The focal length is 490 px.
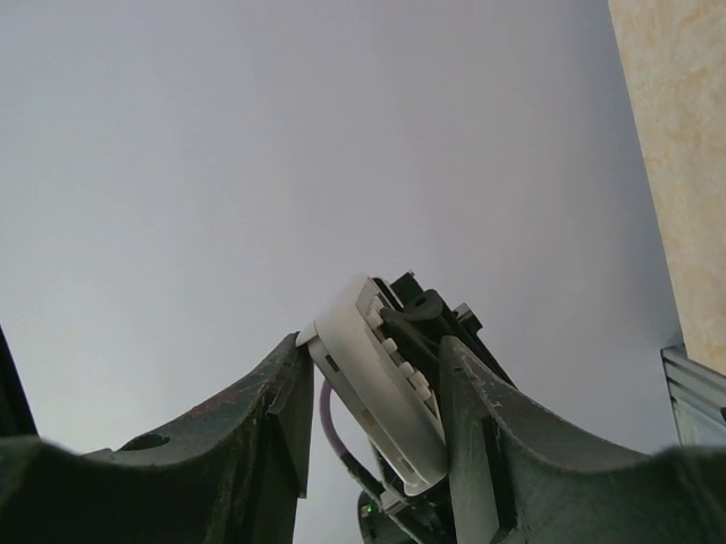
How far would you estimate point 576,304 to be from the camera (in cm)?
66.9

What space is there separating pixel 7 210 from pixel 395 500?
29.74 inches

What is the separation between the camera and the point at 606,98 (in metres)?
0.63

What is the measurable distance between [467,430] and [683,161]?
1.783 ft

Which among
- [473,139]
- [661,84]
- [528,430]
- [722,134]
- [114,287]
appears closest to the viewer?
[528,430]

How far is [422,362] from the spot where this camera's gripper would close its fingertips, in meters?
0.03

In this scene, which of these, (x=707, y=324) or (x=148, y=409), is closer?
(x=707, y=324)

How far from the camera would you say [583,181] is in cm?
65.0

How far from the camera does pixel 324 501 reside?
73.3 centimetres

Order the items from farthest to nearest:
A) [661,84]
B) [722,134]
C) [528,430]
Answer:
[661,84]
[722,134]
[528,430]

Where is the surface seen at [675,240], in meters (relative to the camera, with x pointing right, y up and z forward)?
(0.372, 0.037, 0.559)

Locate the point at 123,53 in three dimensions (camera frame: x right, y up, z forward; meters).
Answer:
(-0.326, 0.298, 0.684)

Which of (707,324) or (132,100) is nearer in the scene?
(707,324)

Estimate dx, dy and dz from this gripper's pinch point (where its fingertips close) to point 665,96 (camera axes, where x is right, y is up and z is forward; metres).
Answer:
(0.321, 0.211, 0.358)

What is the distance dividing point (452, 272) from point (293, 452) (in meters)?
0.60

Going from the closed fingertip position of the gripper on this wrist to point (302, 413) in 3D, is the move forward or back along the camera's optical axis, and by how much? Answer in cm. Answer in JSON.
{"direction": "back", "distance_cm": 4.3}

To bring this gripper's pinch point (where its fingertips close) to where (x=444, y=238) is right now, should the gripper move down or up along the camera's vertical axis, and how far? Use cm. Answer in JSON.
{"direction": "up", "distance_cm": 6.8}

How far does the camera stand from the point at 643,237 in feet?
2.13

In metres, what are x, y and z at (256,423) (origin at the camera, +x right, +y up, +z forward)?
(-0.018, -0.026, 0.085)

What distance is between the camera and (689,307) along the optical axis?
22.35 inches

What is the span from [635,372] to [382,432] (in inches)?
26.71

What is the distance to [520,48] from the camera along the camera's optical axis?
0.64 meters

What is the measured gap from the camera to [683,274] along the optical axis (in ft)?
1.84

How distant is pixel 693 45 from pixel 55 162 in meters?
0.79

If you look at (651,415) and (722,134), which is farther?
(651,415)

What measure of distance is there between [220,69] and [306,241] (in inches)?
10.24

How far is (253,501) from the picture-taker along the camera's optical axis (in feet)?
0.23
